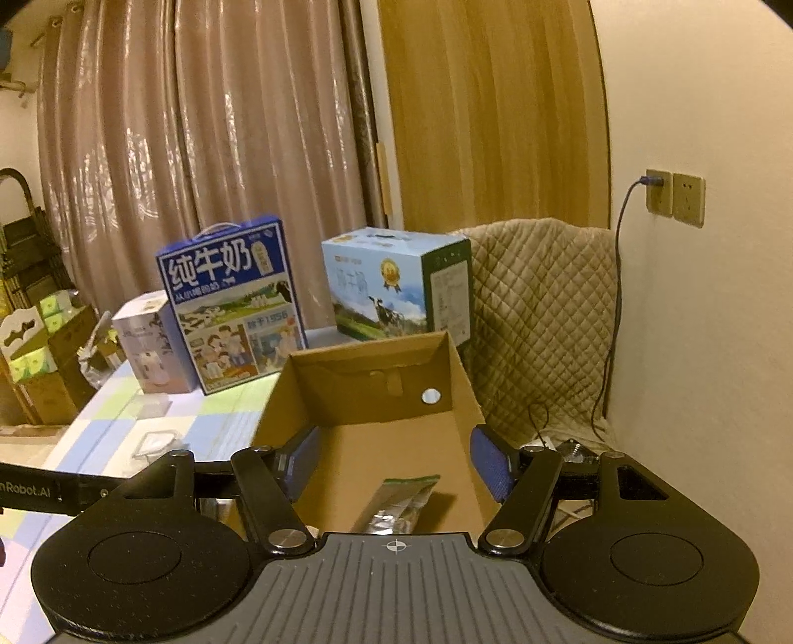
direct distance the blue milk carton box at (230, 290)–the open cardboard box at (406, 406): 346 millimeters.
